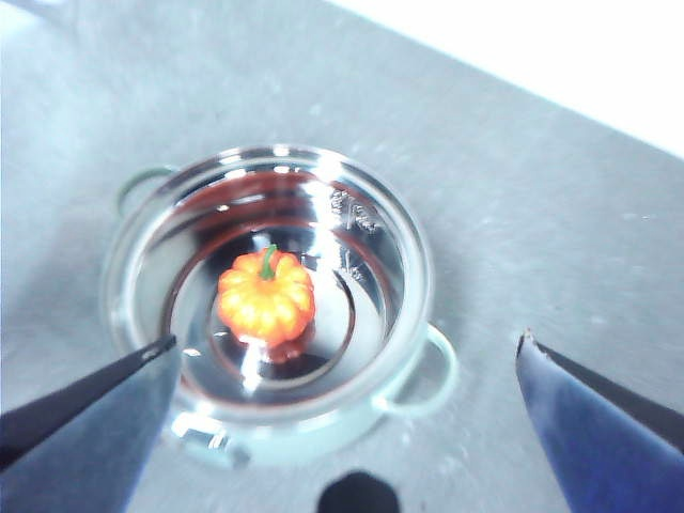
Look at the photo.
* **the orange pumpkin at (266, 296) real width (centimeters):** 7.9
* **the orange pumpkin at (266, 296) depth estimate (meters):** 0.372
